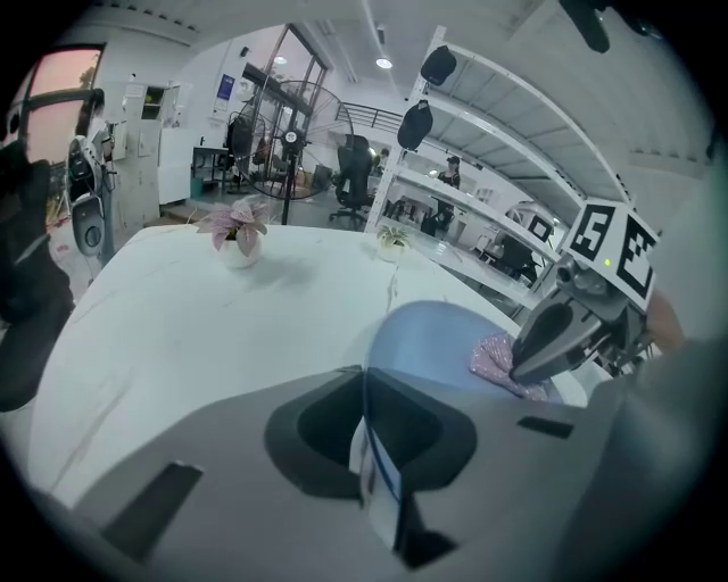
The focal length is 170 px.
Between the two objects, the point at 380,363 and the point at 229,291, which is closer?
the point at 380,363

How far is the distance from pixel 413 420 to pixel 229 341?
0.492ft

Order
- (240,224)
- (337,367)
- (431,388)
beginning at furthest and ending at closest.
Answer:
1. (240,224)
2. (337,367)
3. (431,388)

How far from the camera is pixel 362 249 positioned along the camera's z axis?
1.260ft

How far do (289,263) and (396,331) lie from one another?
186mm

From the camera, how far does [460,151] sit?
1.051 m

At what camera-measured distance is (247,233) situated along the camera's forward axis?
16.1cm

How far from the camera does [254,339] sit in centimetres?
13.3

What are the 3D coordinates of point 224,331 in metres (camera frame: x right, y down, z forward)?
(-0.124, 0.041, 0.127)

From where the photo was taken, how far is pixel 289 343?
143mm

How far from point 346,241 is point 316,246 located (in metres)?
0.092

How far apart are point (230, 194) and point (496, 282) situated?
3.706 metres

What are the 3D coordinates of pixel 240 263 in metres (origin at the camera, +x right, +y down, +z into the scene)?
(-0.156, -0.030, 0.191)

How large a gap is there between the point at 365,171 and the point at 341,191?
0.396 metres

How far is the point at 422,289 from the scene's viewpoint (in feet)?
1.021

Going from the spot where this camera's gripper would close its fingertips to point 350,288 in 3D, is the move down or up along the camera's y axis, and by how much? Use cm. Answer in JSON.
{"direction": "up", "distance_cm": 5.1}

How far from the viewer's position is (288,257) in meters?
0.260

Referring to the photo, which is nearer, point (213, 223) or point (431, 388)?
point (431, 388)

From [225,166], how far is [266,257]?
12.426 feet

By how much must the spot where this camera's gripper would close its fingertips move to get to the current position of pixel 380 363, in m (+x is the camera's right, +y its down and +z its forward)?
(0.007, 0.014, 0.031)

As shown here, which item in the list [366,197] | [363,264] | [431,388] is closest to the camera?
[431,388]

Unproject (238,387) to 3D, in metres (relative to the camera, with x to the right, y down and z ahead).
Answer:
(-0.090, 0.073, 0.097)

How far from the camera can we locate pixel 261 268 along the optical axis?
0.216 metres

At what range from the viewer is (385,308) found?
0.229 metres

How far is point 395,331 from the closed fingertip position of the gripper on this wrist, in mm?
58

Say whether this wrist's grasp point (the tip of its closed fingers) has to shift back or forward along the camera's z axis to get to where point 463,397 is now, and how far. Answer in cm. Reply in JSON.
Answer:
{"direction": "back", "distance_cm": 4.6}

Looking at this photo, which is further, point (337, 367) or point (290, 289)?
point (290, 289)
